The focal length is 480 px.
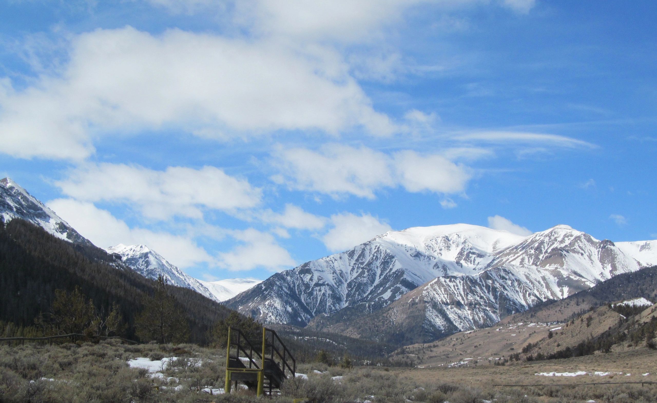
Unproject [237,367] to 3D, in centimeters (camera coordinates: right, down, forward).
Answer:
(-353, 642, 1850)

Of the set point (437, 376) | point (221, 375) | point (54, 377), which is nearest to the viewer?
point (54, 377)

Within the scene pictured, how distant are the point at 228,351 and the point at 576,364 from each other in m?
63.0

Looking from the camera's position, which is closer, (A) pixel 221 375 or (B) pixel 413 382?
(A) pixel 221 375

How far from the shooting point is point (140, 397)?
15195mm

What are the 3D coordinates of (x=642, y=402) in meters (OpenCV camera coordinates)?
(15.61, 10.02, 23.80)

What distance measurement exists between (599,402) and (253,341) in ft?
160

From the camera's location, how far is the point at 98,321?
180 feet

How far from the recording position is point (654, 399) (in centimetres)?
2541

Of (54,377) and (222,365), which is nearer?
(54,377)

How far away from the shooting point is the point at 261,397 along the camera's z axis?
16562 mm

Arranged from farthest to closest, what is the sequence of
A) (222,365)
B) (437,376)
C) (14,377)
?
(437,376) > (222,365) > (14,377)

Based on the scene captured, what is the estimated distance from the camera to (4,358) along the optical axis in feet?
61.6

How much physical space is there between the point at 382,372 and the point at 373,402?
19966mm

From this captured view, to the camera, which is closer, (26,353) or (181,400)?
(181,400)

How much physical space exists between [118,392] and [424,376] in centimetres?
5075

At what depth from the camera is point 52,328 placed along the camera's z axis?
175 ft

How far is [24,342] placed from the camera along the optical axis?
29.7 meters

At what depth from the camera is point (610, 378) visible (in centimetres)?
3903

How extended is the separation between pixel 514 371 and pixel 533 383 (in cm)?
2679

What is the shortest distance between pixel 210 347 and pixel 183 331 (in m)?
22.8

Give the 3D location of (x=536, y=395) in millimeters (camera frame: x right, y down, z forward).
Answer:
(12187, 11398, 28031)

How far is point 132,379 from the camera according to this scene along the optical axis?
17703mm
